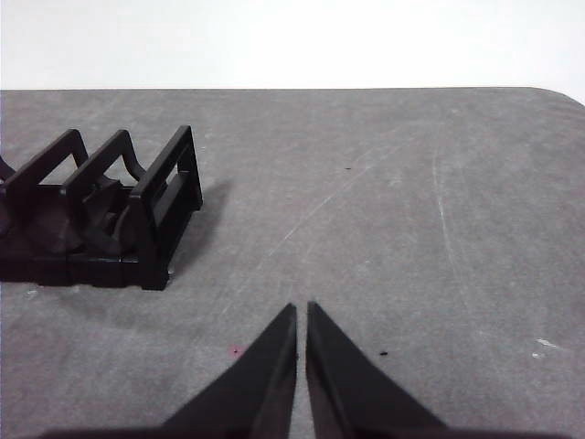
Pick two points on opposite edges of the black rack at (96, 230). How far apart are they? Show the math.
True size: about 10.2 cm
Opposite edges: (101, 147), (101, 285)
Size in the image = 285 - 147 = 138 px
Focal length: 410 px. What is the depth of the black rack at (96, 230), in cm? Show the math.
Distance = focal length * true size / size in the image = 410 * 10.2 / 138 = 30.3 cm
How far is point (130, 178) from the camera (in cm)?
43.0
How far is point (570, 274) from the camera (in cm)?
30.8
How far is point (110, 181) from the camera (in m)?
0.372
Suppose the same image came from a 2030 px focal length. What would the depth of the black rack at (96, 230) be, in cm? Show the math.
Distance = focal length * true size / size in the image = 2030 * 10.2 / 138 = 150.0 cm
